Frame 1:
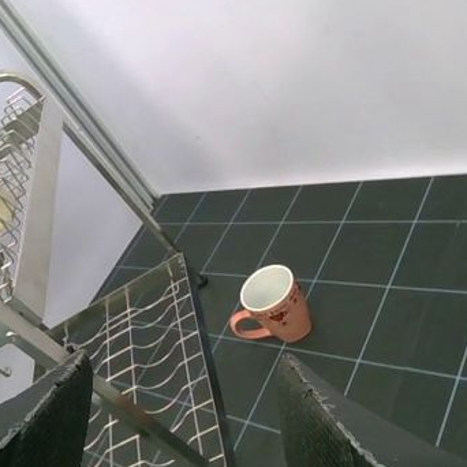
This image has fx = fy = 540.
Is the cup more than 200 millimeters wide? No.
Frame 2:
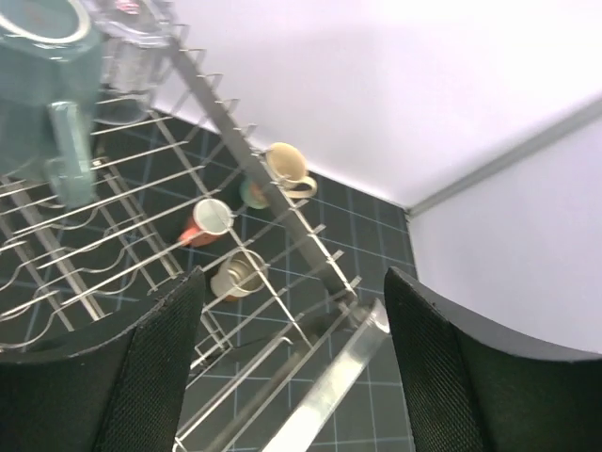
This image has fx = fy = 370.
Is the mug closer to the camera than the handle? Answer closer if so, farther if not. Farther.
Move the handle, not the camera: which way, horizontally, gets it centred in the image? Right.
